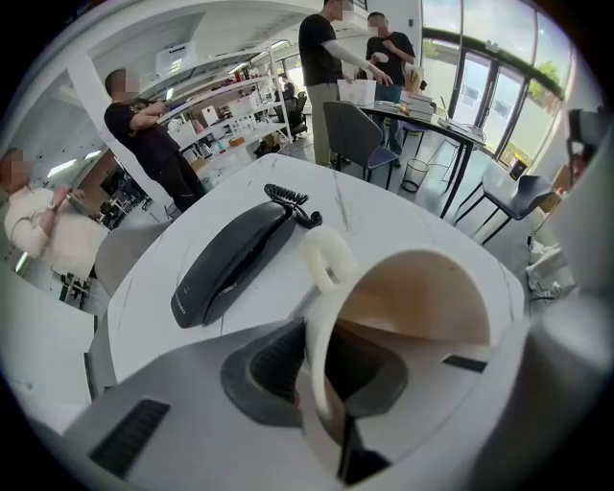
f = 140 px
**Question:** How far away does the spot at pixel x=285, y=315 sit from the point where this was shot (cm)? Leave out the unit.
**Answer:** 15.7

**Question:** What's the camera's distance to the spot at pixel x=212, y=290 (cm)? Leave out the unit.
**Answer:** 13.2

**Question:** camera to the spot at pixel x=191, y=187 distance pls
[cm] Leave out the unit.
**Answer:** 101.4

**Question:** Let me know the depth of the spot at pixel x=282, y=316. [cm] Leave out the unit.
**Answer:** 15.7

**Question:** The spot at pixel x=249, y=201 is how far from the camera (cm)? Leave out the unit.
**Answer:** 27.8

